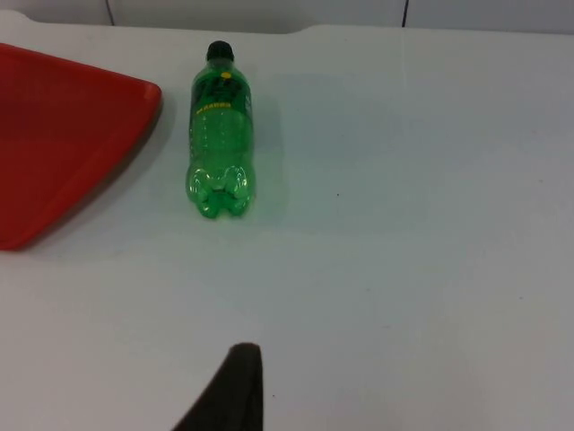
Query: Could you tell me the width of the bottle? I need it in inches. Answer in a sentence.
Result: That'd be about 2.4 in.
